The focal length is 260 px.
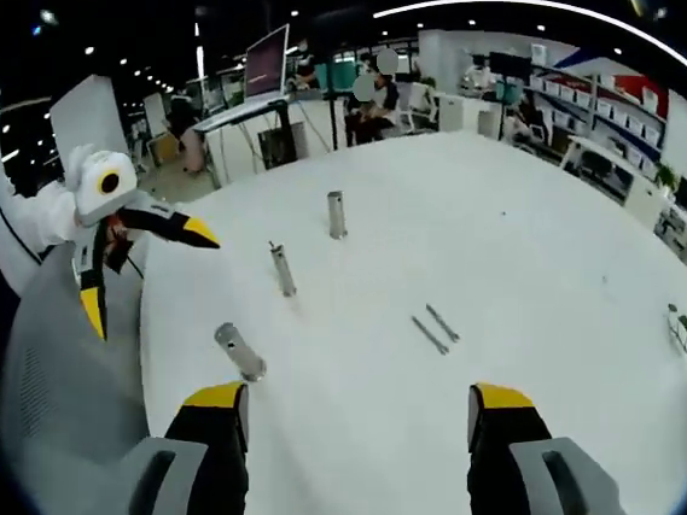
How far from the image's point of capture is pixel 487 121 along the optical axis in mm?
2774

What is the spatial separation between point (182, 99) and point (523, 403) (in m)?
3.704

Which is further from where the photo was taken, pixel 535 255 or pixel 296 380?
pixel 535 255

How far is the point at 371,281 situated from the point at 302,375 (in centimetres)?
13.1

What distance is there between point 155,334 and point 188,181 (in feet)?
11.019

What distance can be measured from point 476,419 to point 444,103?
3495 mm

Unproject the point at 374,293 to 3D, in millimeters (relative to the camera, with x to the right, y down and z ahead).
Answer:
(34, 39, 275)

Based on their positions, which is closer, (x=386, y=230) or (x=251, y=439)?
(x=251, y=439)

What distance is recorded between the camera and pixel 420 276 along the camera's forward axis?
28.9cm

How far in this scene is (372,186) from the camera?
484 millimetres

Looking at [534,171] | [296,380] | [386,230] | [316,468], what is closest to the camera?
[316,468]

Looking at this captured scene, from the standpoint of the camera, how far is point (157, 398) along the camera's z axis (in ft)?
0.592

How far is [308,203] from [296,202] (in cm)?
2.6

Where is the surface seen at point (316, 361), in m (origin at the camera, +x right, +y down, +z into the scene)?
(-0.024, 0.093, 0.217)

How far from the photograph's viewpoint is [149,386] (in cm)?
19.0

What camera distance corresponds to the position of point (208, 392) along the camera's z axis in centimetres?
8.3

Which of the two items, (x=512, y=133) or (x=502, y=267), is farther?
(x=512, y=133)

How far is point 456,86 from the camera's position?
3842 mm

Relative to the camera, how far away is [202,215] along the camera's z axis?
471 millimetres

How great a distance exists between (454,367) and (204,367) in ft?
0.787

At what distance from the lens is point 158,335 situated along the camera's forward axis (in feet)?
0.799

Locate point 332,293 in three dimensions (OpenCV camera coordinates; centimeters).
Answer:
(-1.2, 4.0, 27.9)

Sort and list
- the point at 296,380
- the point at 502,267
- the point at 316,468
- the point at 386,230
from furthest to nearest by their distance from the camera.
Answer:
the point at 386,230 > the point at 502,267 > the point at 296,380 > the point at 316,468
